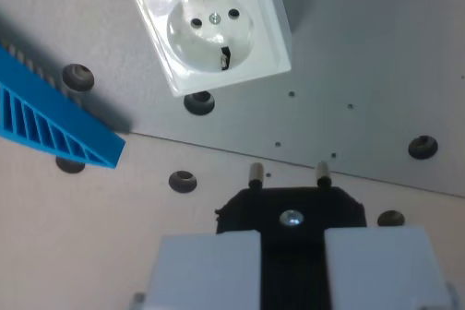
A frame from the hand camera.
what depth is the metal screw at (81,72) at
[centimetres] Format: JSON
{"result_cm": 32.5}
